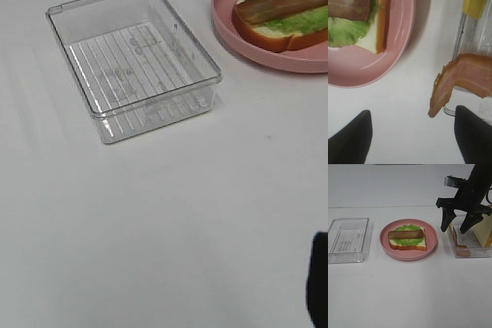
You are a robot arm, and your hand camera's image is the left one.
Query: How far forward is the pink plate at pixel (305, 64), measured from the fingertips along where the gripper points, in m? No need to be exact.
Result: 0.39 m.
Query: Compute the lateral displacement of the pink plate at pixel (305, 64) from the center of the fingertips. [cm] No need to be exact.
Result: 18 cm right.
